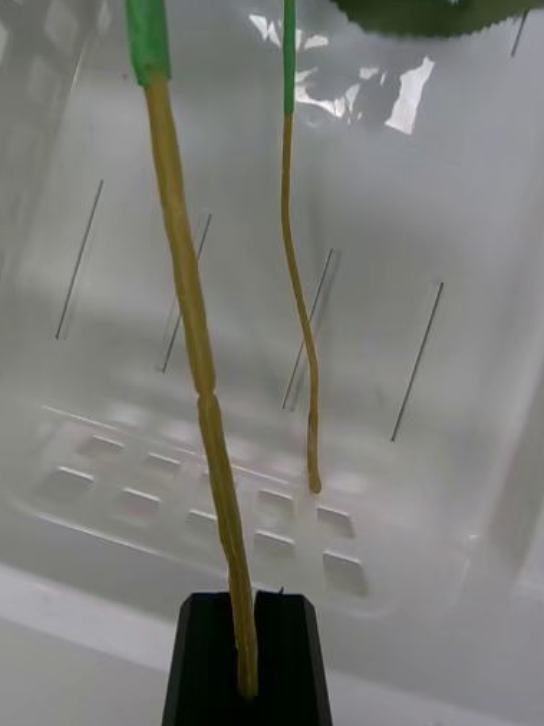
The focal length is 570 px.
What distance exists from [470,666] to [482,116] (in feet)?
0.704

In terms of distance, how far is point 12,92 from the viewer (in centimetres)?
20.8

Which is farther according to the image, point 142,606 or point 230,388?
point 230,388

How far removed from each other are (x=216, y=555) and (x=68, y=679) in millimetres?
154

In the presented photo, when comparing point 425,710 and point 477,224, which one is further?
point 477,224

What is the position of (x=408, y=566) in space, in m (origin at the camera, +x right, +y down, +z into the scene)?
(0.052, 0.078, 0.222)

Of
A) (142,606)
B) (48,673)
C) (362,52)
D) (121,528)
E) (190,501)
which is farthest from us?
(48,673)

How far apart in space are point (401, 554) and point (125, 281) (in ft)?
0.539

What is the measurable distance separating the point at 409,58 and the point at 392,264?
9.2 cm

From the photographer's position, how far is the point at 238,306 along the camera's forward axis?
252 millimetres

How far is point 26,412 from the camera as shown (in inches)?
9.64

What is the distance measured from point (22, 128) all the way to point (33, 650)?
24.3 cm

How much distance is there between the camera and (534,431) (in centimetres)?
24.7

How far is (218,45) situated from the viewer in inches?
9.53

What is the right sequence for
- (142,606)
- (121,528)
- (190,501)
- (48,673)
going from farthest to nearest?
(48,673) → (190,501) → (121,528) → (142,606)

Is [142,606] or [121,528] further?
[121,528]

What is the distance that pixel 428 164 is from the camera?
24.7 centimetres

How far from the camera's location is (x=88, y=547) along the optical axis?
167 mm

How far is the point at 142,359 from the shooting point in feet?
0.832

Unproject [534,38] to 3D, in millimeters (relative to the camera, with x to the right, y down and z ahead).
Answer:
(116, -144, 242)

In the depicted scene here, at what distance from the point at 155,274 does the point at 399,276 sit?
0.109 metres

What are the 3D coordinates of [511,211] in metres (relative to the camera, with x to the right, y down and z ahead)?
(0.106, -0.068, 0.250)

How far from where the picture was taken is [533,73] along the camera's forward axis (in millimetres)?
244
